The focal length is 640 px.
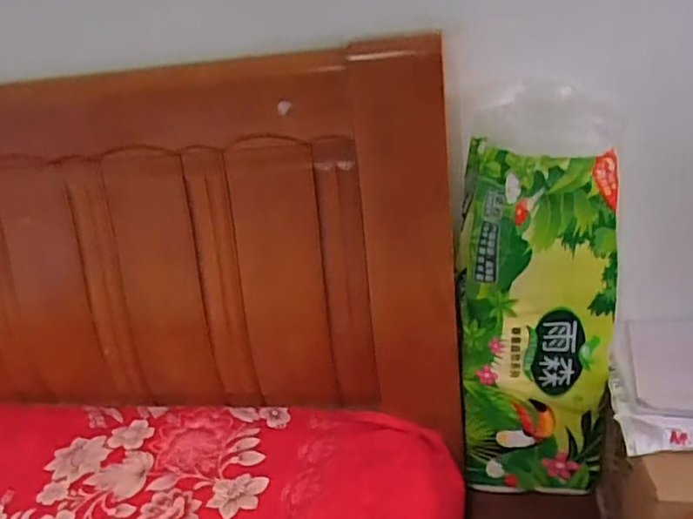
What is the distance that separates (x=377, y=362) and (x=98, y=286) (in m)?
0.432

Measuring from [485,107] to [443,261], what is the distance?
0.218 metres

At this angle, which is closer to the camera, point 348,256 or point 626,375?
point 626,375

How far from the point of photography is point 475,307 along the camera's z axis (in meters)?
0.845

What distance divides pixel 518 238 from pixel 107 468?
67.9 centimetres

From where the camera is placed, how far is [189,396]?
99.6 centimetres

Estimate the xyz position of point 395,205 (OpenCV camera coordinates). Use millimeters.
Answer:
(67, -74, 867)

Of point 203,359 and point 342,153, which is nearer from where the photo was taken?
point 342,153

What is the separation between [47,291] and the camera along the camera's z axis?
977mm

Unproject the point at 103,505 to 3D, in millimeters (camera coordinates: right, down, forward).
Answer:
(-340, 344, 888)

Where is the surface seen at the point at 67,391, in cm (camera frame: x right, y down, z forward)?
(-45.6, 21.5, 103.9)

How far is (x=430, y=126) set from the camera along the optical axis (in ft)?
2.680

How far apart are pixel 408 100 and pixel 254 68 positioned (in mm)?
199

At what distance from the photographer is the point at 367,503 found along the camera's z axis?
82.7cm

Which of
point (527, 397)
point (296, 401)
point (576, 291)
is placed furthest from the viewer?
point (296, 401)

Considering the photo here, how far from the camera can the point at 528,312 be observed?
826 mm

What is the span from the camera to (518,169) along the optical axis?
2.437 feet

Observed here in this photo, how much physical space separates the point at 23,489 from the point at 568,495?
81.5 cm

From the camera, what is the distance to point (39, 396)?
104.6 centimetres

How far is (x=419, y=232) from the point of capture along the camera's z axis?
0.884 metres

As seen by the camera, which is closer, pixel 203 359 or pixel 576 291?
pixel 576 291

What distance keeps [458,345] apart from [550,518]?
0.318 m

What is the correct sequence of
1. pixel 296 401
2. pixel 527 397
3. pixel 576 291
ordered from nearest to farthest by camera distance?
pixel 576 291, pixel 527 397, pixel 296 401
